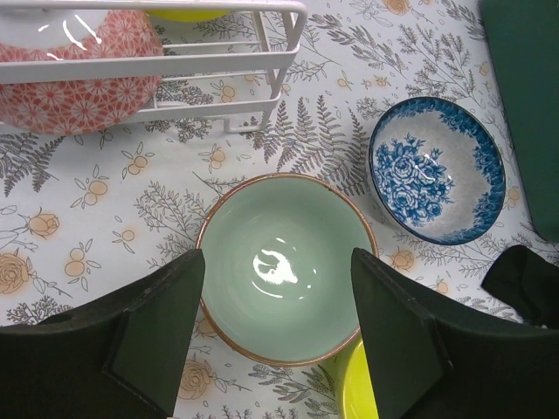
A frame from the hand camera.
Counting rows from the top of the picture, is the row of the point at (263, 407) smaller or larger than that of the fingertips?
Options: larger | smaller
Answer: larger
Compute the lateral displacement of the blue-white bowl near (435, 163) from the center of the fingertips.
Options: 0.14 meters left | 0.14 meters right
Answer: 0.14 meters right
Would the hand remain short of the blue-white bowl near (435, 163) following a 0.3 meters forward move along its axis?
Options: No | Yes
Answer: No
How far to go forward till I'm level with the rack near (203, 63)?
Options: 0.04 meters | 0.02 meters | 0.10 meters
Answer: 0.10 meters
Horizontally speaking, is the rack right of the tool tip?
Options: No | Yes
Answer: No
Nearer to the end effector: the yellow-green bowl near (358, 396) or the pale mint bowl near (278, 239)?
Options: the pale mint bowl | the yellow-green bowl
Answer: the pale mint bowl
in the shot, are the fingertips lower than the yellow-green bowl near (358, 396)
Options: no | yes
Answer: no
